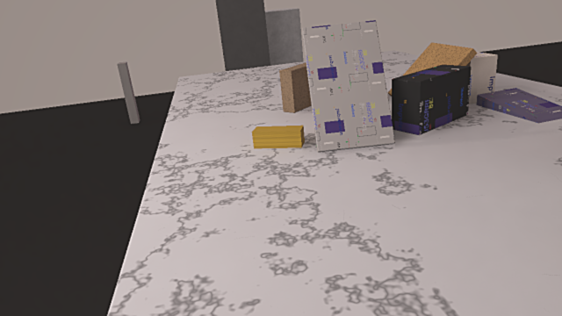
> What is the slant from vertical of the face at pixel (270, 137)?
Approximately 0 degrees.
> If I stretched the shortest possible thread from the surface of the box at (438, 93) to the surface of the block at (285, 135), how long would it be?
Approximately 100 mm.
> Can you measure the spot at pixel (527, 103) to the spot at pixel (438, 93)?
Approximately 131 mm.
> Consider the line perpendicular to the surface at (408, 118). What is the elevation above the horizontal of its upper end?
Approximately 0 degrees.
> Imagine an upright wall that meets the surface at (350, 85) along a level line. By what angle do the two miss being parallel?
Approximately 30 degrees.
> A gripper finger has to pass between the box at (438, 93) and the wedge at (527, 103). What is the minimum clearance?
Approximately 37 mm.
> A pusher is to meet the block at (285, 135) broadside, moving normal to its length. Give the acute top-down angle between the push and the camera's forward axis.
Approximately 12 degrees.
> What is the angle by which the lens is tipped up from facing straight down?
Approximately 69 degrees.
